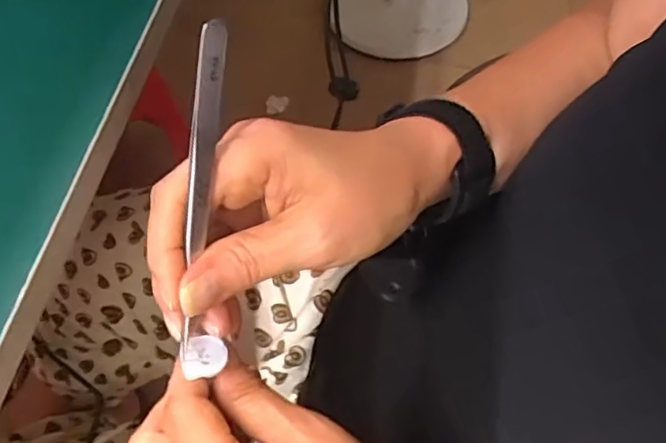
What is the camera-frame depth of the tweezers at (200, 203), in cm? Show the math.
Opposite edges: (215, 18), (187, 346)
Real size across the line of sight: about 12.4 cm
Size in pixels = sqrt((215 - 187)^2 + (346 - 18)^2) = 329 px
Focal length: about 620 px
Distance from the camera = focal length * real size / size in pixels = 620 * 12.4 / 329 = 23.4 cm
